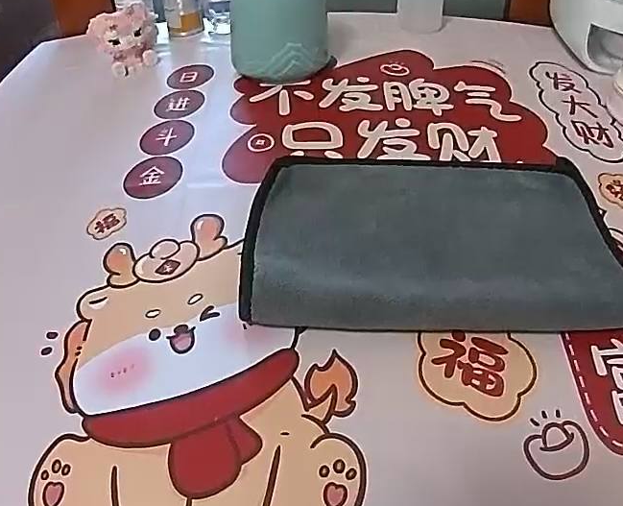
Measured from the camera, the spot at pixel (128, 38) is 684 mm away.
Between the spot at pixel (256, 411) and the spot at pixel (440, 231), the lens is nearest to the spot at pixel (256, 411).
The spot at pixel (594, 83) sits 680 mm from the camera.
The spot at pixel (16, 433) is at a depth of 350 mm.
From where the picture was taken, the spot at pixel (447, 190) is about 494 mm away.
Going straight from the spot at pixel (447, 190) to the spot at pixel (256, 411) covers 253 mm.
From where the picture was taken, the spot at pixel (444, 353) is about 385 mm away.
